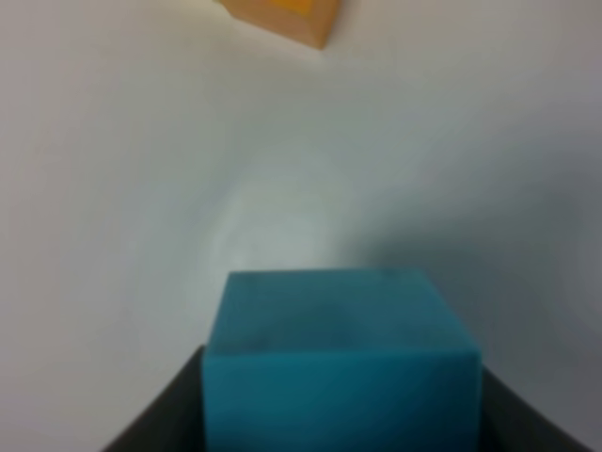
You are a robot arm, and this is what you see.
* **closer to camera (the spot at pixel (571, 44) vs the spot at pixel (104, 98)):** spot at pixel (571, 44)
* **3D dist the spot at pixel (571, 44) to the spot at pixel (287, 60) (mm):** 105
* **measured distance the spot at pixel (496, 22) to the spot at pixel (104, 98) (mm):** 159
* **the spot at pixel (505, 369) to the spot at pixel (167, 170) dist (mm):** 151
* **camera depth of the spot at pixel (496, 22) (mm):** 211
